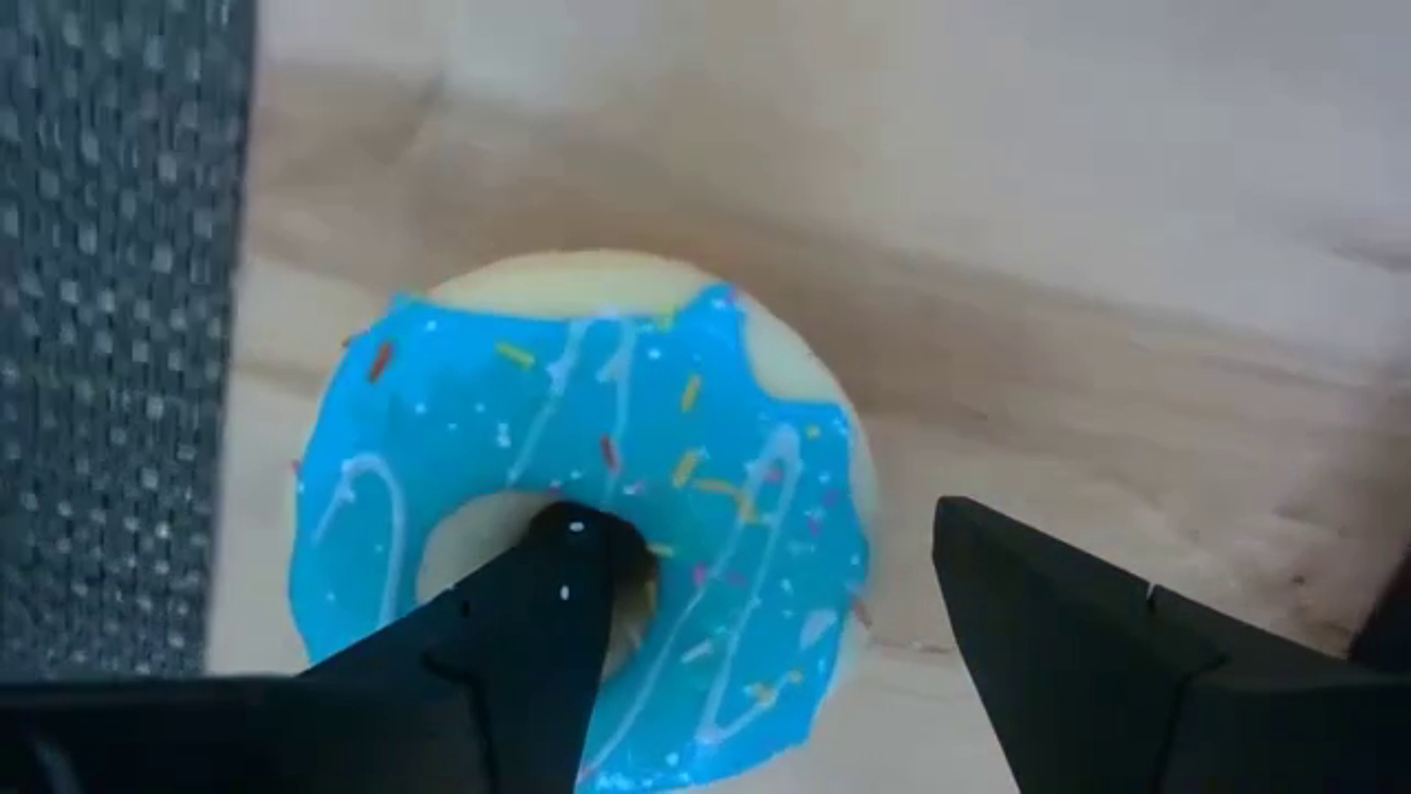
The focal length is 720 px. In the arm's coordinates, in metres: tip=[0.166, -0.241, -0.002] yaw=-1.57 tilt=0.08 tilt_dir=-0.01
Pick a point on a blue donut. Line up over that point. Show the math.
Blue donut: pixel (609, 411)
Going straight down, the gripper lands at: (774, 521)
Gap right in the picture: about -0.023 m
Gap up in the picture: about 0.022 m
Picture right, in the arm's axes = (cos(yaw), sin(yaw)) = (cos(-1.57), sin(-1.57)) = (0.001, -1.000)
Picture up, in the arm's axes = (-sin(yaw), cos(yaw)) = (1.000, 0.001)
Move = gap right * picture right + gap up * picture up = -0.023 * (0.001, -1.000) + 0.022 * (1.000, 0.001) = (0.022, 0.023) m
New position = tip + move = (0.166, -0.241) + (0.022, 0.023) = (0.188, -0.218) m
Distance to move = sqrt(0.022^2 + 0.023^2) = 0.032 m
Lined up before moving (within 0.02 m)? 0.032 >= 0.02, so no
